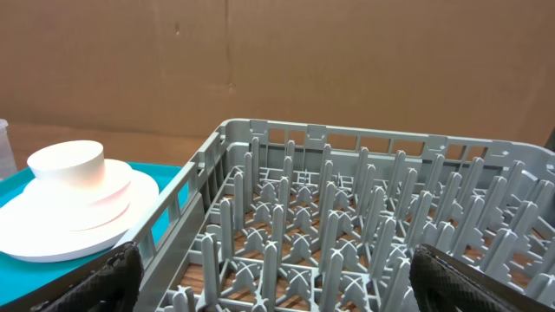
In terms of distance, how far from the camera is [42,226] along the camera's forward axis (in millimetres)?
339

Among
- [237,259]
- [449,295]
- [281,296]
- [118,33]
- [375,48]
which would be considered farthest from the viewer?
[118,33]

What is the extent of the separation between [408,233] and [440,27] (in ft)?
1.256

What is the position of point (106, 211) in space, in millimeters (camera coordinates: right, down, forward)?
(-209, 71, 347)

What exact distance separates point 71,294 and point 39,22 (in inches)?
29.20

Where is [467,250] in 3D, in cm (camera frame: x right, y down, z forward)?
(24.0, 12.0, 34.7)

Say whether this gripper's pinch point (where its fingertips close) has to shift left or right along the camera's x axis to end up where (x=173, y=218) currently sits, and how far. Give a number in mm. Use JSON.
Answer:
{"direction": "left", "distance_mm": 104}

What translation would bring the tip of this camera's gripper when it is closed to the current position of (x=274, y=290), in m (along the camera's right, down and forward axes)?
(0.000, 0.089, 0.161)

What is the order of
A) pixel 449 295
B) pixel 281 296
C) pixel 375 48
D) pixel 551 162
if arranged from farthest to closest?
pixel 375 48 → pixel 551 162 → pixel 281 296 → pixel 449 295

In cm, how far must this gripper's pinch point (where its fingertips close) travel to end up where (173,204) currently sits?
21.4

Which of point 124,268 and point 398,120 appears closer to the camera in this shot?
point 124,268

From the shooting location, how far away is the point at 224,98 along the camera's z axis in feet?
1.968

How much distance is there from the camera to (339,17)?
0.508 m

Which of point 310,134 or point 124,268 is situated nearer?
point 124,268

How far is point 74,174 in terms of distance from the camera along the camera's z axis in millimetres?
322

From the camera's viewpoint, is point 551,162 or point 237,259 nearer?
point 237,259

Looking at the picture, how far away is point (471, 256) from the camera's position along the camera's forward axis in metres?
0.338

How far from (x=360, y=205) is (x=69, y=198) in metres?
0.367

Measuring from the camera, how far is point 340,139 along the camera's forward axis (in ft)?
1.562

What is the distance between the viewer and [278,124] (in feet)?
1.496

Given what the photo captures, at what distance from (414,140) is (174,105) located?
0.484 metres

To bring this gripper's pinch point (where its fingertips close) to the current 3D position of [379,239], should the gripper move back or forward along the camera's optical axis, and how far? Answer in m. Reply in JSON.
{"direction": "forward", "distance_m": 0.180}

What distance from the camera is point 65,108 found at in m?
0.658

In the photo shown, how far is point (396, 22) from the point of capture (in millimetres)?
500

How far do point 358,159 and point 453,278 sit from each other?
14.57 inches

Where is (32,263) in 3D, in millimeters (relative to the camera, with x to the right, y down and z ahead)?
(-266, 119, 306)

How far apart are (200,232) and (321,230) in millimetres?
148
